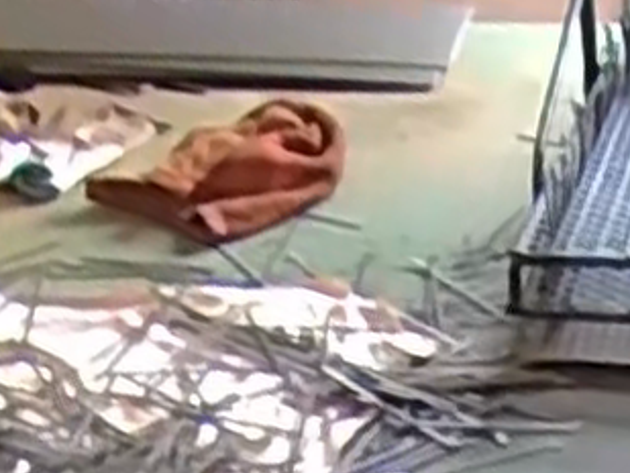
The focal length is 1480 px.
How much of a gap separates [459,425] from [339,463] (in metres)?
0.08

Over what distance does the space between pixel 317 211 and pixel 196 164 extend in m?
0.10

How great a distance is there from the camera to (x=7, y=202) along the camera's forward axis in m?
1.27

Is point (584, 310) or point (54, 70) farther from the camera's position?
point (54, 70)

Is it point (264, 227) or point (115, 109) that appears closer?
point (264, 227)

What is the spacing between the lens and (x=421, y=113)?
127.7 cm

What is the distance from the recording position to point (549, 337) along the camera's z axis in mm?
915

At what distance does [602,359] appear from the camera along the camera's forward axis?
0.91 m

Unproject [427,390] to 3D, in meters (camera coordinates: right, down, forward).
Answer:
(0.068, 0.093, 0.900)

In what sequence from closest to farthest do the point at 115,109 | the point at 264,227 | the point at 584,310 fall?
the point at 584,310, the point at 264,227, the point at 115,109

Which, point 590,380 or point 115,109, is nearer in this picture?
point 590,380

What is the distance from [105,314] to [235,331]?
0.324 ft

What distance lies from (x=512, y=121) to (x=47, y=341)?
1.490 ft

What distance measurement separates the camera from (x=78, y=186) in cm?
126.8

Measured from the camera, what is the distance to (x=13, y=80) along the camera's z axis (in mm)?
1540

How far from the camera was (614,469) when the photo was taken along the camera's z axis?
0.82m

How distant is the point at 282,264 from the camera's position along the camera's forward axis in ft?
3.64

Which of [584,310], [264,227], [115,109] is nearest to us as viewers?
[584,310]

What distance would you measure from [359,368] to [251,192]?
0.964 ft

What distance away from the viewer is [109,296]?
41.56 inches

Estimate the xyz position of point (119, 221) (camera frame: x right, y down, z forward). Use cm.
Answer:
(-15.5, -1.3, 120.0)

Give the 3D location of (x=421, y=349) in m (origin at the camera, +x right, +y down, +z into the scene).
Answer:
(0.068, 0.072, 0.950)

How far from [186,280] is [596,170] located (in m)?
0.31
